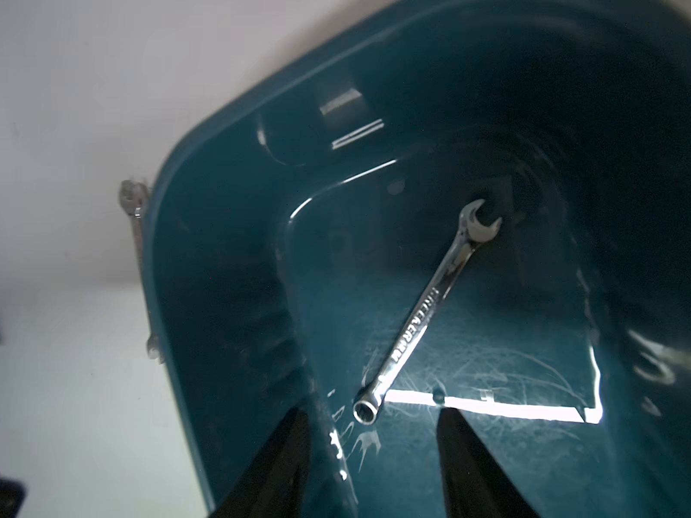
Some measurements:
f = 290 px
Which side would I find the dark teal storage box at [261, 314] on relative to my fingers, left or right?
Left.

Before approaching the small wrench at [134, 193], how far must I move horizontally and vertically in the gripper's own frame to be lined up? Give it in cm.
Left 16.7 cm, up 3.4 cm.

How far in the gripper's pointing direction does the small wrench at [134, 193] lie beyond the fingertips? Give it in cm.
13.8 cm.

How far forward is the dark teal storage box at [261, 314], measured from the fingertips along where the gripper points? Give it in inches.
2.2 in.

